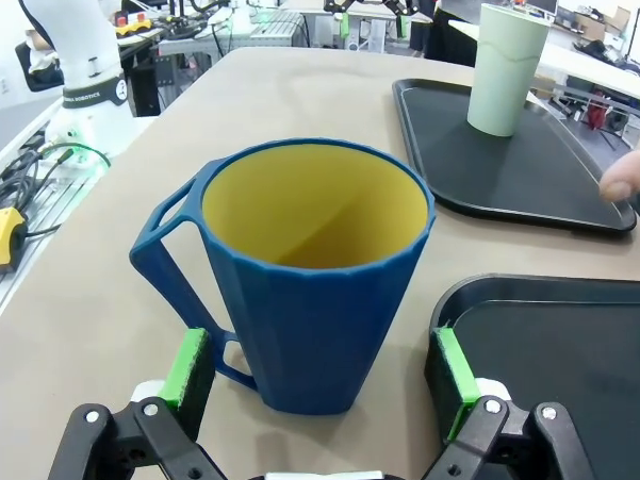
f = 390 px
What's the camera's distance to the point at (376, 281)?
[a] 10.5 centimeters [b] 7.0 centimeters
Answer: a
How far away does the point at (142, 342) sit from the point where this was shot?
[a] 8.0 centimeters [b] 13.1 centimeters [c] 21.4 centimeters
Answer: c
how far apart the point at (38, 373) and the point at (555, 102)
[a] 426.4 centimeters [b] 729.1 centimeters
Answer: a
